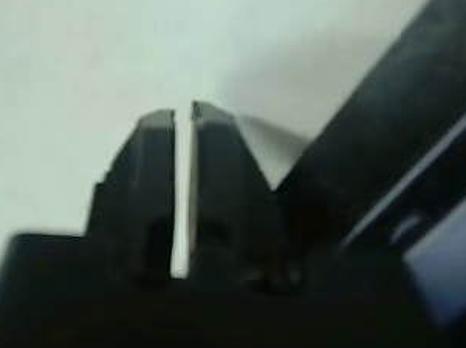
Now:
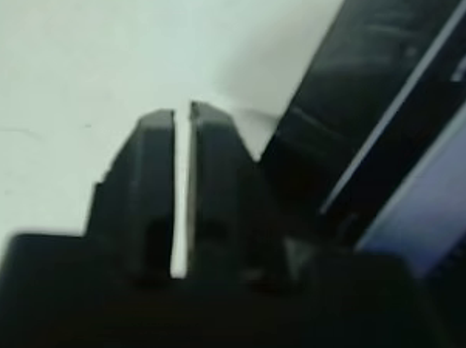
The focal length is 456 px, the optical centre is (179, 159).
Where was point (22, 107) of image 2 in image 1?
[26, 169]
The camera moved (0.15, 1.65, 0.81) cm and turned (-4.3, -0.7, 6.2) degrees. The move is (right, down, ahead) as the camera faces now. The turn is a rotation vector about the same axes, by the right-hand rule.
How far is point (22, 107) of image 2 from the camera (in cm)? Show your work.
In image 1: (26, 169)
Lens distortion: small
Corrected for the turn = (26, 169) rotated by (4.3, 0.7, -6.2) degrees = (32, 151)
Parallax in y = 151 - 107 = 44 px
Pixels from centre = 151 - 159 = -8 px
Depth = (focal length * move down - pixels from centre * move ahead) / parallax = (456 * 1.65 - (-8) * 0.81) / 44 = (752.4 - (-6.48)) / 44 = 758.88 / 44 = 17.2 cm
